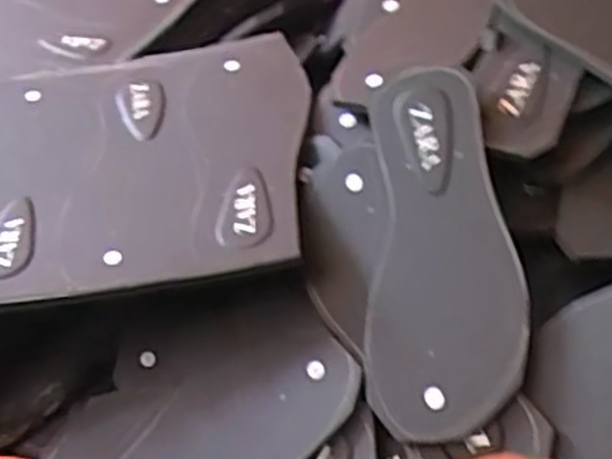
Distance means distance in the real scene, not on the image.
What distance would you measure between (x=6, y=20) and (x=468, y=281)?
1.825ft

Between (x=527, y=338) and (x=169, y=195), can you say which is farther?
(x=169, y=195)

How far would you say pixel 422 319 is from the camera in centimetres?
51.9

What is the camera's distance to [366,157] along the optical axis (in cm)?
56.6

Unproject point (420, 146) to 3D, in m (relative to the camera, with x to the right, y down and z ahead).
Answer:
(0.079, -0.057, 0.549)

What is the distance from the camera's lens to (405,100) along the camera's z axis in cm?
55.3

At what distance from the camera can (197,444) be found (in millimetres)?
543

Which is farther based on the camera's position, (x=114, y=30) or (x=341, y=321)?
(x=114, y=30)

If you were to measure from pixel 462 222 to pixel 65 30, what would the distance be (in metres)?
0.473

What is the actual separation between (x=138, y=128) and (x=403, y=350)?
28.7 cm

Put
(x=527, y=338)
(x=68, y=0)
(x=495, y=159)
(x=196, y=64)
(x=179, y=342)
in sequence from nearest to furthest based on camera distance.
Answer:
1. (x=527, y=338)
2. (x=495, y=159)
3. (x=179, y=342)
4. (x=196, y=64)
5. (x=68, y=0)

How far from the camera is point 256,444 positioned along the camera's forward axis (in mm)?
526

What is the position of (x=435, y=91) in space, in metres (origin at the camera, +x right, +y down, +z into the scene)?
(0.090, -0.096, 0.553)

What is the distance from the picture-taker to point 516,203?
548 mm

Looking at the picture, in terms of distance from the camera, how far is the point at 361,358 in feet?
1.730

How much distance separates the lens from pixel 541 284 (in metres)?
0.581

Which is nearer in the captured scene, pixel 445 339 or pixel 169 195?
pixel 445 339

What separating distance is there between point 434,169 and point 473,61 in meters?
0.091

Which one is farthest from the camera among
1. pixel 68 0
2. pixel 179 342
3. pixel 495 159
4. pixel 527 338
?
pixel 68 0

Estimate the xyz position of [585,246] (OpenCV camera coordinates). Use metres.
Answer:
(0.184, 0.011, 0.528)

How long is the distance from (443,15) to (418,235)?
202 millimetres

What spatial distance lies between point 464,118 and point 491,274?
105mm

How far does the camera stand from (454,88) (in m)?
0.553
